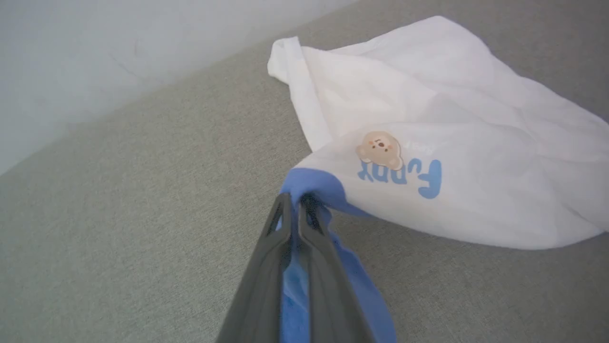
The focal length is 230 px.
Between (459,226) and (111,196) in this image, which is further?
(111,196)

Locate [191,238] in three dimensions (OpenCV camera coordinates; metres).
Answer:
(-0.103, 0.068, 0.218)

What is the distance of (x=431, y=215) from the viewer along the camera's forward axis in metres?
0.134

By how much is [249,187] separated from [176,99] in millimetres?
179

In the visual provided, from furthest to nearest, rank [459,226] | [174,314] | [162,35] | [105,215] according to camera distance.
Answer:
[162,35], [105,215], [174,314], [459,226]

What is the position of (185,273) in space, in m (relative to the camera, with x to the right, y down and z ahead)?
(-0.103, 0.095, 0.205)

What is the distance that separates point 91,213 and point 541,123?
44.0 centimetres

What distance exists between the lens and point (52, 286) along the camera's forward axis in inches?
8.59

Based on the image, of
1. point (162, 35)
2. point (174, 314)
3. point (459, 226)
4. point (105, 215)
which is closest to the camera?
point (459, 226)

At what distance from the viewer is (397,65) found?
0.246m

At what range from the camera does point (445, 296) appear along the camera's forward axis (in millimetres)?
184

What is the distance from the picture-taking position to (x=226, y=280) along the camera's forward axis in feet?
0.652

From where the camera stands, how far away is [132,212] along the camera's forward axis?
9.43 inches

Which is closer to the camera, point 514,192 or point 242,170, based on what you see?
point 514,192

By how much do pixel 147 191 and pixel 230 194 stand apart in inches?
3.79

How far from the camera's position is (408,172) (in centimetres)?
13.9

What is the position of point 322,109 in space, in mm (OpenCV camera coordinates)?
(21, -58, 240)

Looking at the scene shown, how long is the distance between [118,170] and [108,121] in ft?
0.328

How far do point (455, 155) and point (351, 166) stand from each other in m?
0.065

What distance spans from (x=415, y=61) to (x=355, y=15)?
0.556ft

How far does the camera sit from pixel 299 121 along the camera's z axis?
0.259 meters

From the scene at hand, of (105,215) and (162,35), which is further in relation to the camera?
(162,35)

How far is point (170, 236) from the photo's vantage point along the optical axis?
0.727ft
